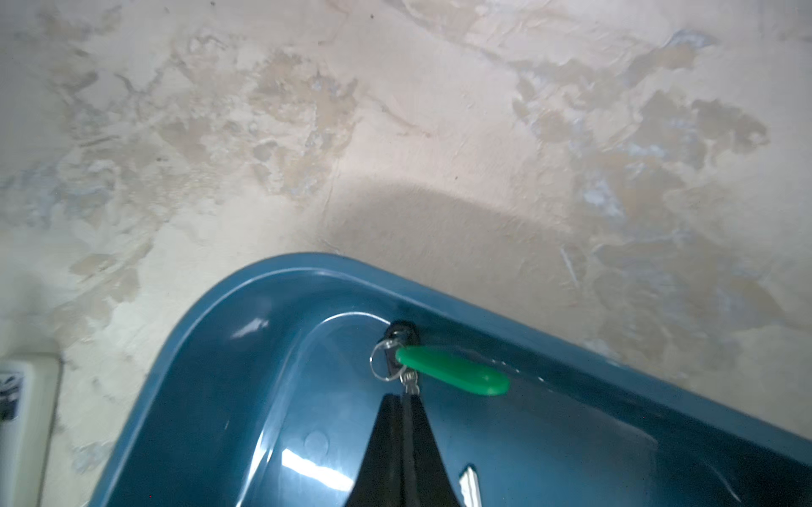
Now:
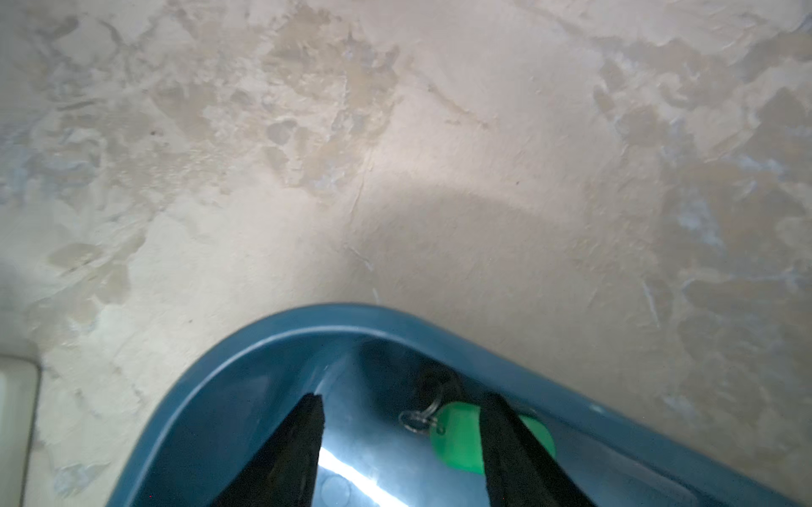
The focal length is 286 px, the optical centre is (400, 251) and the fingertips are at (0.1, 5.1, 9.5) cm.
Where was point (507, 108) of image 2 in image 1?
[445, 120]
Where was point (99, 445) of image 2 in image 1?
[112, 425]
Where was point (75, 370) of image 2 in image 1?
[92, 361]
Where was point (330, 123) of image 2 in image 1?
[304, 141]
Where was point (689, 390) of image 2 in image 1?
[605, 334]
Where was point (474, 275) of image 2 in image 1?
[425, 254]
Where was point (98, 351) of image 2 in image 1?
[112, 343]
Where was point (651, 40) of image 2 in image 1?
[554, 61]
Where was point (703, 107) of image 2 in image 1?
[598, 109]
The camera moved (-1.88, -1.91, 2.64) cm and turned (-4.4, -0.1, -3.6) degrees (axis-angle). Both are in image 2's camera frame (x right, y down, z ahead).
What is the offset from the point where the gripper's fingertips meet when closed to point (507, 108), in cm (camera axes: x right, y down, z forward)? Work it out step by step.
Same point in image 1: (445, 120)
Lens distortion: small
With the camera's turn undone = (445, 120) rotated by (4.4, 0.1, 3.6) degrees = (456, 96)
Shift in x = 456 - 507 = -51 px
Pixels from centre = 456 - 400 = 56 px
Depth = (focal length * move right - pixels from centre * move ahead) / shift = (286 * (-1.88) - 56 * 2.64) / (-51) = (-537.68 - 147.84) / (-51) = -685.52 / (-51) = 13.4 cm
Right of the camera: about 5.1 cm
Down from the camera: about -6.3 cm
From the fingertips = (right, down, depth) - fingertips = (5.1, -6.3, 13.4) - (0.1, 5.1, 9.5) = (5.0, -11.4, 3.9) cm
Would the fingertips close on that exact spot? no
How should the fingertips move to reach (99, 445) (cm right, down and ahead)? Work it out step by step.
Same point in image 1: (112, 425)
Lens distortion: small
With the camera's turn undone = (112, 425) rotated by (4.4, 0.1, 3.6) degrees = (115, 379)
Shift in y = 379 - 445 = -66 px
Pixels from centre = 379 - 251 = 128 px
Depth = (focal length * move down - pixels from centre * move ahead) / shift = (286 * (-1.91) - 128 * 2.64) / (-66) = (-546.26 - 337.92) / (-66) = -884.18 / (-66) = 13.4 cm
Right of the camera: about -14.2 cm
Down from the camera: about 8.6 cm
From the fingertips = (right, down, depth) - fingertips = (-14.2, 8.6, 13.4) - (0.1, 5.1, 9.5) = (-14.3, 3.5, 3.9) cm
Would the fingertips close on that exact spot? no
